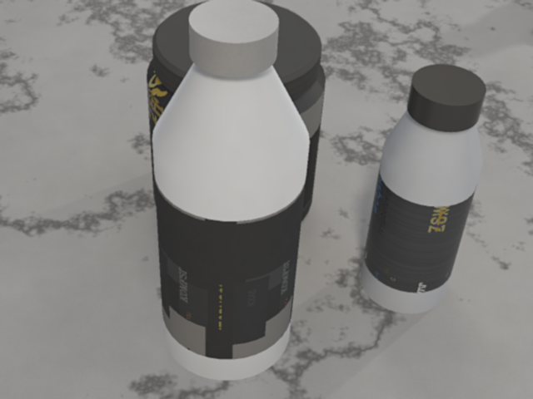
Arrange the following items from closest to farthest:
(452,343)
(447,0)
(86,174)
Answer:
(452,343) < (86,174) < (447,0)

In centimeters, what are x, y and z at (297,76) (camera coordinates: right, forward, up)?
(1.4, 36.5, 5.5)

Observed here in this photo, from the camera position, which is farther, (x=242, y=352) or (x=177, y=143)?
(x=242, y=352)

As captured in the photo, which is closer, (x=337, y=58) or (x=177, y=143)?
(x=177, y=143)

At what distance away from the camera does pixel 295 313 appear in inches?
15.41

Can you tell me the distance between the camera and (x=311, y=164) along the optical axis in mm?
411

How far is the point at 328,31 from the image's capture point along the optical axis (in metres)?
0.59

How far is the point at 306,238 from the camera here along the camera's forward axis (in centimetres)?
43.0

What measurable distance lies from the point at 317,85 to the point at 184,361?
14.1cm

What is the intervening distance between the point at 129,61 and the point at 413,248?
0.869 feet

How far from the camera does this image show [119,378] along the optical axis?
1.178 feet

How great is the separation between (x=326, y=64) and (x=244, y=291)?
0.27 meters

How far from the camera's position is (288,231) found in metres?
0.32

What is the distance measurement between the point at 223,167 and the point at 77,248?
0.16 m

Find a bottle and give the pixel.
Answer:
(424, 190)

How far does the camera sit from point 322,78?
395 millimetres

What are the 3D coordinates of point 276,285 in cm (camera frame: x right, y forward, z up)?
(0.4, 33.1, -3.5)

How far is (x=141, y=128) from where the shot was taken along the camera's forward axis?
49.4 centimetres
